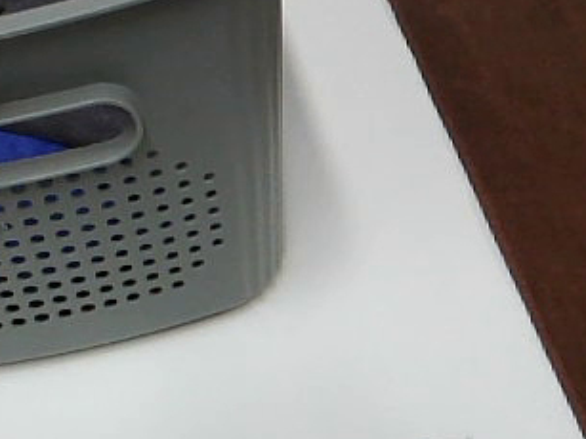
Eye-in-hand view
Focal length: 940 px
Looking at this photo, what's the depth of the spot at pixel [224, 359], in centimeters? 42.9
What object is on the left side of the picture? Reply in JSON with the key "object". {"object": "basket"}
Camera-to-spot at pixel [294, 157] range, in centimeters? 51.8
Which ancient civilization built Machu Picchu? Machu Picchu was built by the Inca.
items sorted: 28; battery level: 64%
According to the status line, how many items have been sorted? 28 items have been sorted.
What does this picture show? A grey plastic basket with small holes and a handle slot sits on a white surface, with a dark brown area beyond its edge.
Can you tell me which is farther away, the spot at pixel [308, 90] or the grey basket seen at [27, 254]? spot at pixel [308, 90]
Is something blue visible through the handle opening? Yes, something blue can be seen through it.
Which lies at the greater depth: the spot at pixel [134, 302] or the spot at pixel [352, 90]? spot at pixel [352, 90]
